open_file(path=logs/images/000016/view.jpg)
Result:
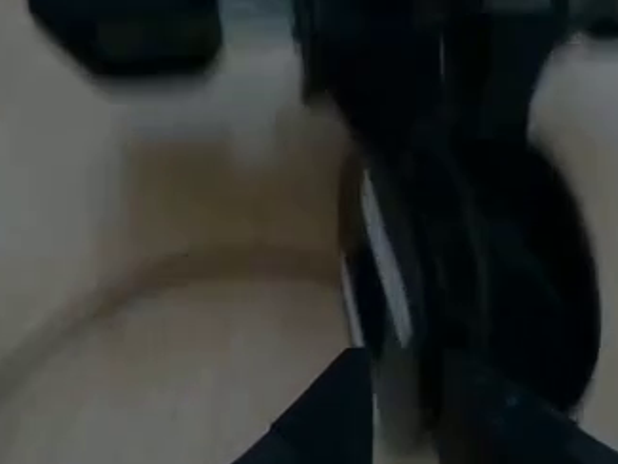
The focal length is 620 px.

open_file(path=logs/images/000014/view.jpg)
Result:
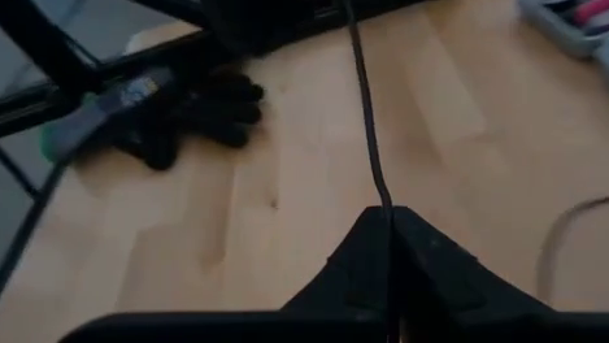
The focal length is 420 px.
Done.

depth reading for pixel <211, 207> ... 0.363 meters
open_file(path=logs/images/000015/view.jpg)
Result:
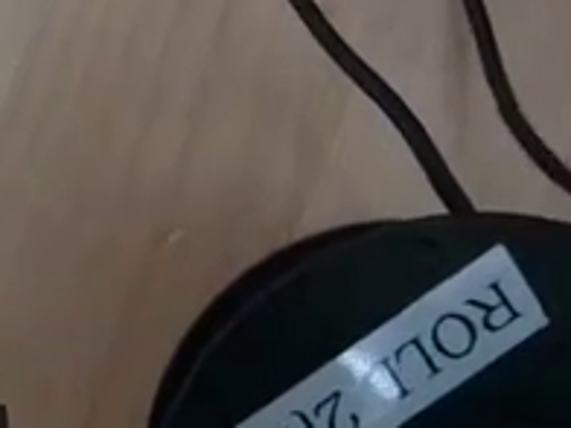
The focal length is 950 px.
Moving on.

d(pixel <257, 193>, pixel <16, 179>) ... 0.033 meters
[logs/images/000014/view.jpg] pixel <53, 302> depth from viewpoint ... 0.353 meters
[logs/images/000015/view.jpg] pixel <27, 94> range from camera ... 0.128 meters
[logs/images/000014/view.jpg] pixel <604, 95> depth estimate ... 0.293 meters
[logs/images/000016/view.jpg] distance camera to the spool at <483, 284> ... 0.128 meters
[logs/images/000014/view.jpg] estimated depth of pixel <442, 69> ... 0.376 meters
